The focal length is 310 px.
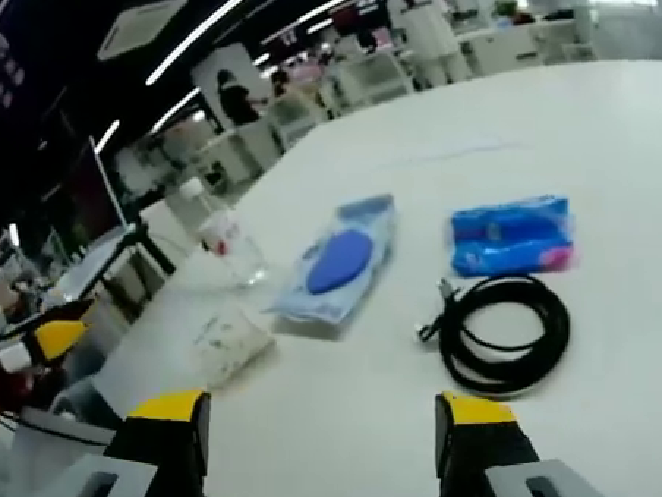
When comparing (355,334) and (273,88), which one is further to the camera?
(273,88)

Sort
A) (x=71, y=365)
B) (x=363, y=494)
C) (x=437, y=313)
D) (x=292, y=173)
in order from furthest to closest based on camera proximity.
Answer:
(x=71, y=365), (x=292, y=173), (x=437, y=313), (x=363, y=494)

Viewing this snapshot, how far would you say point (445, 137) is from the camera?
1.890ft

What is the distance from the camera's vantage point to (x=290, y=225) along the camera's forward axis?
565mm

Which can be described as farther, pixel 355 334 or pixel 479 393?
pixel 355 334

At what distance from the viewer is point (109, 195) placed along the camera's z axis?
0.556 m

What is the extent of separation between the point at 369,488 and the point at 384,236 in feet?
0.912

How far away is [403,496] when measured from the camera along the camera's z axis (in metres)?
0.154

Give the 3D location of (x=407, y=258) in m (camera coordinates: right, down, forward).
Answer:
(0.088, 0.012, 0.348)

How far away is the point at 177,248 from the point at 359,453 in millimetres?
2070

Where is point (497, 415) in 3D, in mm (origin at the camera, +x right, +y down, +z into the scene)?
(55, 54, 80)

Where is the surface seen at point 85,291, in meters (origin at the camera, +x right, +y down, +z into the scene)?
(-0.506, 0.089, 0.490)

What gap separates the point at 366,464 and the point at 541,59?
142.86 inches

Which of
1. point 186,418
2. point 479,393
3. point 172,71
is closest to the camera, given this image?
point 186,418

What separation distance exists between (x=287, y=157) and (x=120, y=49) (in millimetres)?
3072

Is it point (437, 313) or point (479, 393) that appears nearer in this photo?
point (479, 393)

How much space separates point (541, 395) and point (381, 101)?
9.510 feet

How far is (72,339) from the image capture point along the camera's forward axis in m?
0.180

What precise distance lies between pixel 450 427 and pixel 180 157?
18.669ft

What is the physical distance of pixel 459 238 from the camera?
1.002ft

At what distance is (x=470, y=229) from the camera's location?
0.298 metres

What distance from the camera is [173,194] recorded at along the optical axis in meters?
4.885

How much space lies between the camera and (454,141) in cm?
54.3
